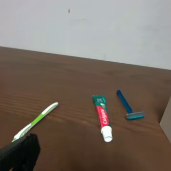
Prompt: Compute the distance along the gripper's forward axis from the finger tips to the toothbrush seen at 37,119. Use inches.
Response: 7 in

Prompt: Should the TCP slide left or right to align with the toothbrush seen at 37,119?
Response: Left

